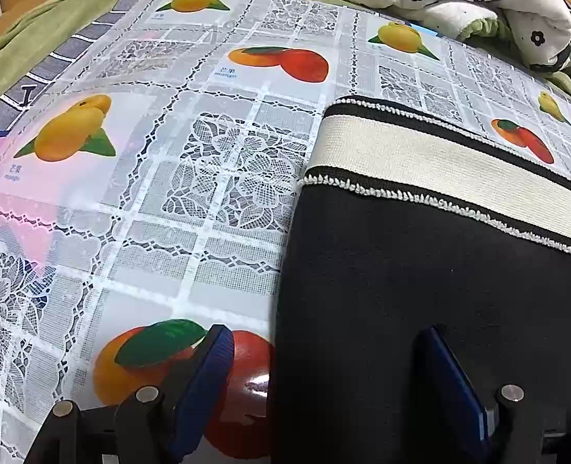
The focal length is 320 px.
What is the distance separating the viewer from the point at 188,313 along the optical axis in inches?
5.10

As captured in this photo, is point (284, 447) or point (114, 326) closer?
point (284, 447)

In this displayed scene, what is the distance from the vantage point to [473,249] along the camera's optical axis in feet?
0.379

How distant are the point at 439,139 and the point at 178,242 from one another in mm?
130

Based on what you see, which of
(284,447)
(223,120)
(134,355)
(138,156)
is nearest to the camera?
(284,447)

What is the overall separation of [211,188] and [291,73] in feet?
0.425

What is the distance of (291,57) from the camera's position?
9.72 inches

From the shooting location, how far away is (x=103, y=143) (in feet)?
0.568

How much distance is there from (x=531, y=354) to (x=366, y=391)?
0.250 feet

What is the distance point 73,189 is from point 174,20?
0.760ft

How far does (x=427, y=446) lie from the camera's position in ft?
0.264

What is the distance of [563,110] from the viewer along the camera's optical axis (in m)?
0.318

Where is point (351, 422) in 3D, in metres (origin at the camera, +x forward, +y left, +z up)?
(0.087, -0.019, -0.060)

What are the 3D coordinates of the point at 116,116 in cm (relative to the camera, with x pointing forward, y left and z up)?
(18.6, 11.7, 7.9)

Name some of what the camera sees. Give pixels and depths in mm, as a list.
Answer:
- fruit-print cloth [153,198]: 159 mm
- cream waistband [438,162]: 126 mm

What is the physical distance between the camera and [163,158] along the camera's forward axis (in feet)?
0.567

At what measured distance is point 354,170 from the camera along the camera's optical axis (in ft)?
0.421

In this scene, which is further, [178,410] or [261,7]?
[261,7]
